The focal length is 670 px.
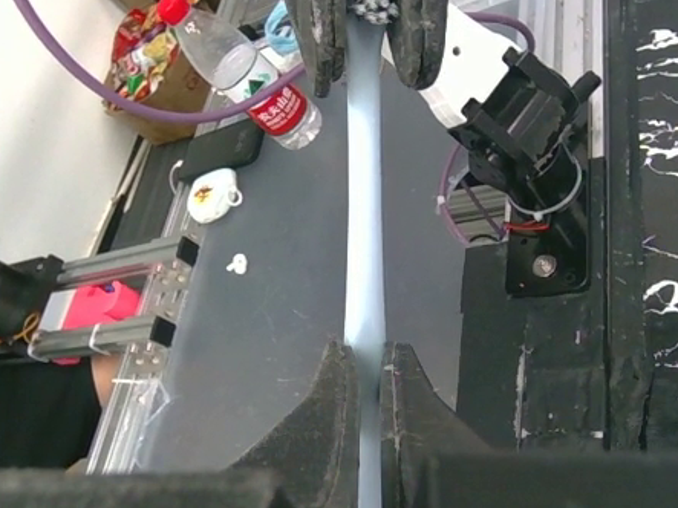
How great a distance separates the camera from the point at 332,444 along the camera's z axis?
0.086 m

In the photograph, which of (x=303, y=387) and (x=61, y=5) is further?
(x=61, y=5)

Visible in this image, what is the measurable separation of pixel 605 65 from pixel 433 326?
0.957ft

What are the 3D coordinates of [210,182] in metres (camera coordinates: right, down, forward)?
(-0.162, -0.090, 0.859)

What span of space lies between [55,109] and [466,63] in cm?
217.1

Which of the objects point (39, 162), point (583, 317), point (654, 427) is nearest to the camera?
point (654, 427)

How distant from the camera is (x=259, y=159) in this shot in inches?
34.06

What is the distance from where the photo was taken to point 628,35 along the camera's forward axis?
23.76 inches

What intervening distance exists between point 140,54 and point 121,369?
1938 mm

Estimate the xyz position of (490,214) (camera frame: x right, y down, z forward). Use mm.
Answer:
(139, -35, 598)

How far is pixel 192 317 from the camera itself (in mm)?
796

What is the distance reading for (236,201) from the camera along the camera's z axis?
852 millimetres

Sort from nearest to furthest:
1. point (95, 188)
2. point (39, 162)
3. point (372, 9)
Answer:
point (372, 9) → point (39, 162) → point (95, 188)

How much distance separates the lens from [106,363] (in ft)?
2.977

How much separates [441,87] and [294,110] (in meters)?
0.354

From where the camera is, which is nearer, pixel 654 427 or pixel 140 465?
pixel 654 427

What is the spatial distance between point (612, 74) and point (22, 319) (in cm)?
80.1

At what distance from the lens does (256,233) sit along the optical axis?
79.7cm

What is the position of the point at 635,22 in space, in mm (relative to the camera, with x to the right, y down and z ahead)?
(279, -218, 606)

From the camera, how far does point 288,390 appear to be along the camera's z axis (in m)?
0.649

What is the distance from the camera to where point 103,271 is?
36.69 inches

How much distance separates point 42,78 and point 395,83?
1.884 metres

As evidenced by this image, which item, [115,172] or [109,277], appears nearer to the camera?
[109,277]
